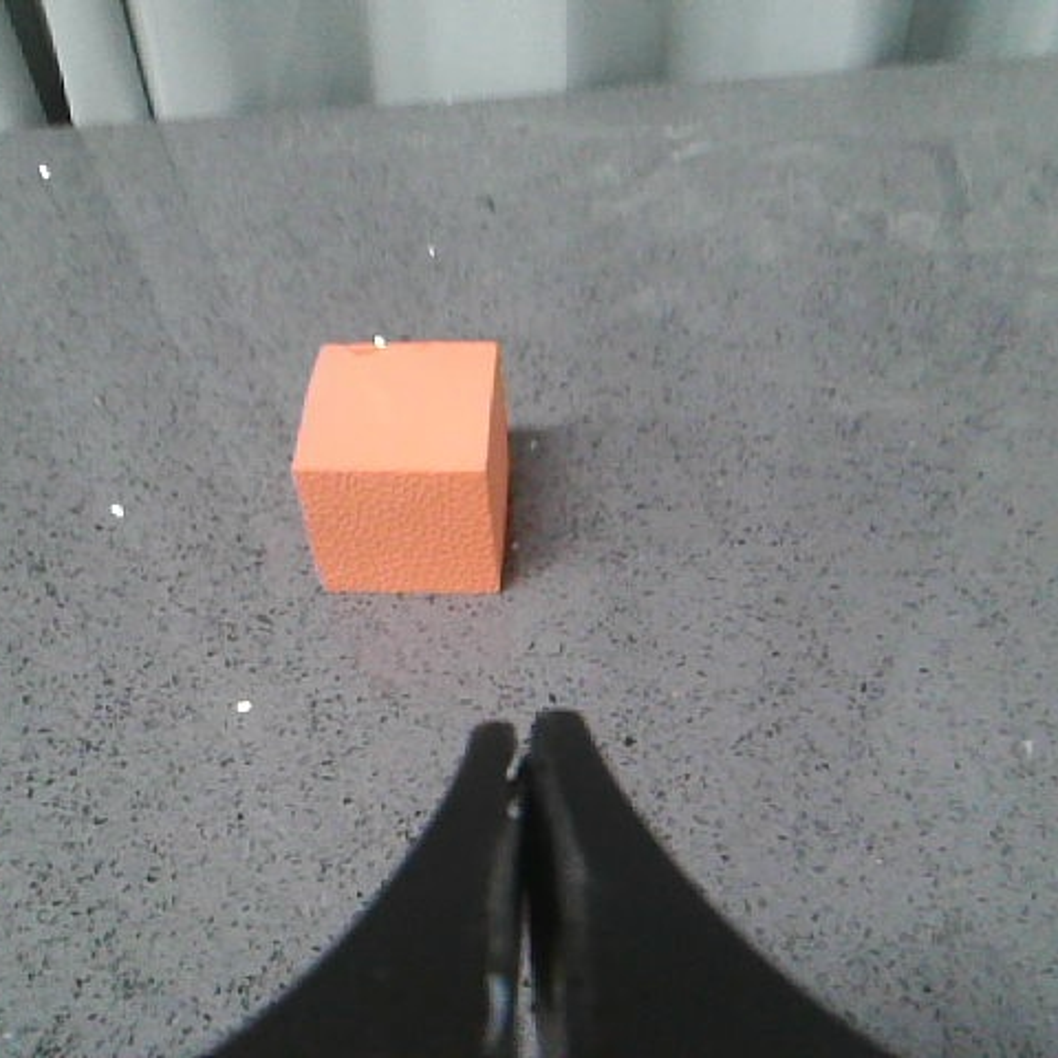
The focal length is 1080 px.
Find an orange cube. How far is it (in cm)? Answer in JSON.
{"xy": [402, 439], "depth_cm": 32.7}
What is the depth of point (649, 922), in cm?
7.6
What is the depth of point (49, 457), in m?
0.417
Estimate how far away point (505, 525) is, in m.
0.375
